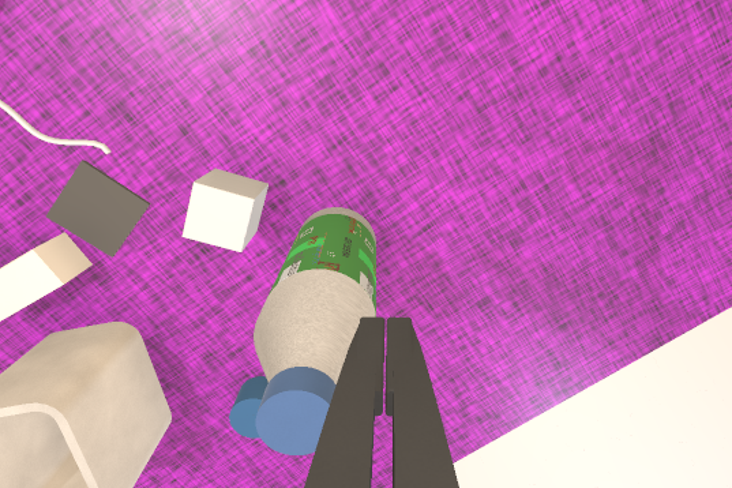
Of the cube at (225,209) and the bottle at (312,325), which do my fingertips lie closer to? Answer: the bottle
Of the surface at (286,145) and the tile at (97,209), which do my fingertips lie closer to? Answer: the surface at (286,145)
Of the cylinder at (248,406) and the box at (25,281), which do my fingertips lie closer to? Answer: the cylinder
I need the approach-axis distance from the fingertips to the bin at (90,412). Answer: 9 centimeters
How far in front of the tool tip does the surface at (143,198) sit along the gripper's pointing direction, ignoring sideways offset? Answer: 15 centimeters
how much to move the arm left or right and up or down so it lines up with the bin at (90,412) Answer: left 19 centimeters, then down 11 centimeters
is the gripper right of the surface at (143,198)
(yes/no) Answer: yes
